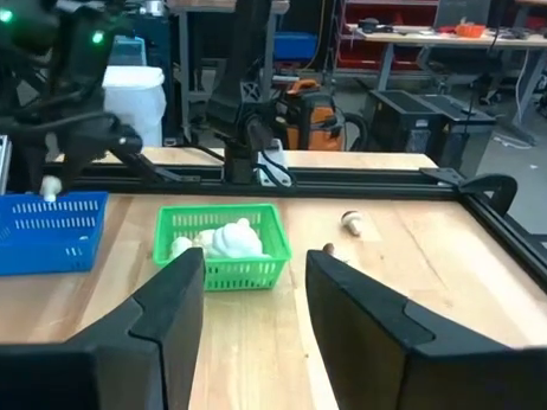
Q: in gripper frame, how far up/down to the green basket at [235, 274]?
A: 0.175 m down.
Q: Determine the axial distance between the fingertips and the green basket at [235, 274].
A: Approximately 0.277 m.
